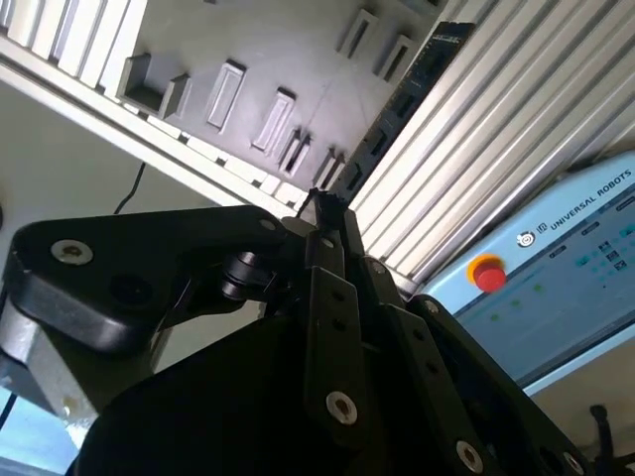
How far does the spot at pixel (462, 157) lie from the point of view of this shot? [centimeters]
38 cm from the camera.
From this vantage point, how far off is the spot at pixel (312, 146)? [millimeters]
Maybe 360 mm.
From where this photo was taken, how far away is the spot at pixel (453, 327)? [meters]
Maybe 0.11 m.
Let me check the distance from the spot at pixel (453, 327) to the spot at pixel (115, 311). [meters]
0.09 m
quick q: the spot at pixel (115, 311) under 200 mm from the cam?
yes
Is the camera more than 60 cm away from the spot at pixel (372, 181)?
no
